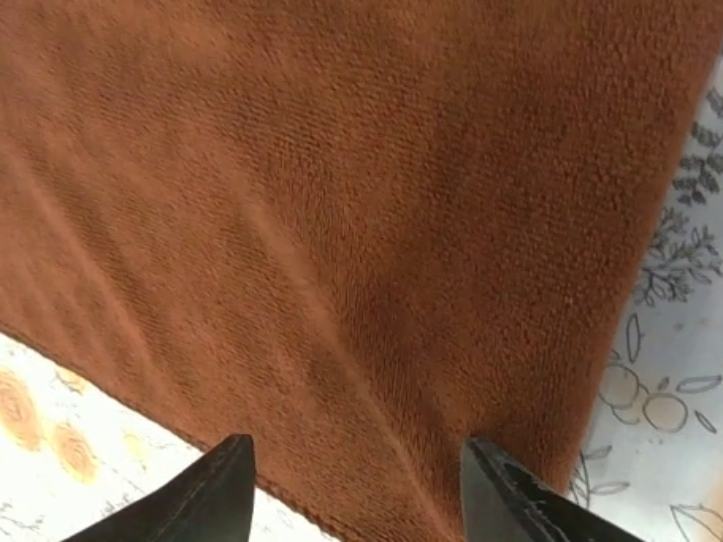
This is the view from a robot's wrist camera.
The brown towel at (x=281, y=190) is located 62 mm from the end effector's fingertips.
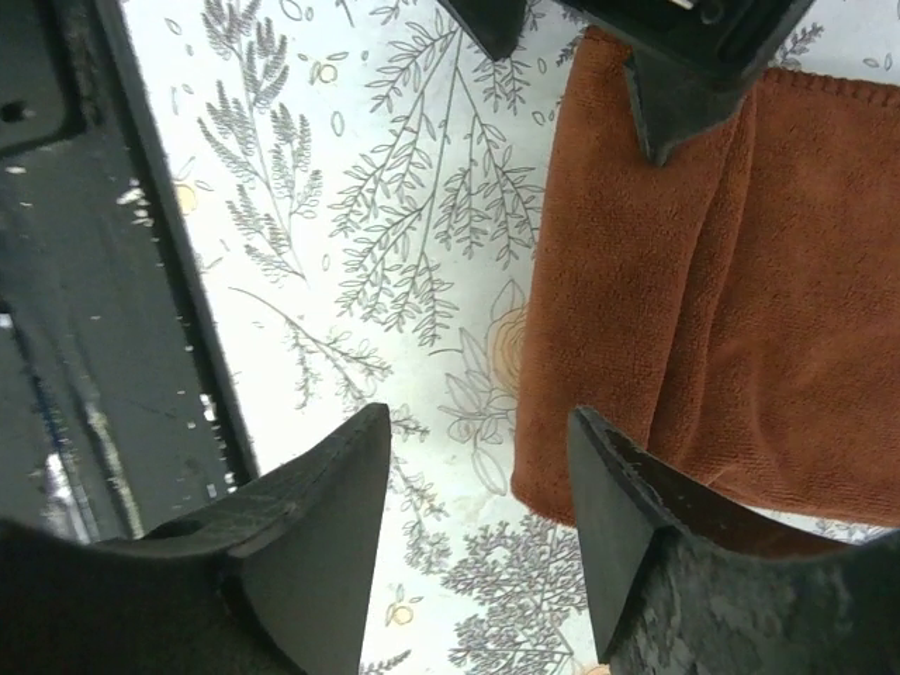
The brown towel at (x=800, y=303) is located 120 mm from the end effector's fingertips.
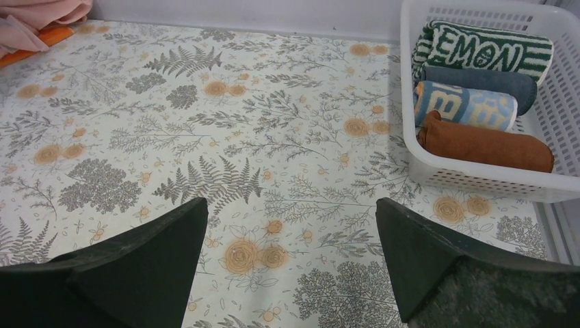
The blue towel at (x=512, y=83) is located 448 mm from the end effector's fingertips.
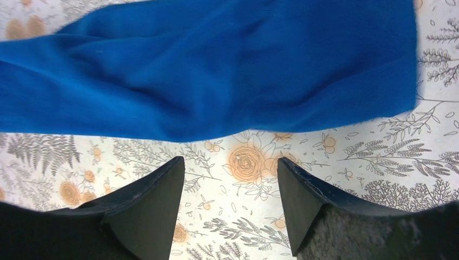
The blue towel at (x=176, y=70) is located 138 mm from the end effector's fingertips.
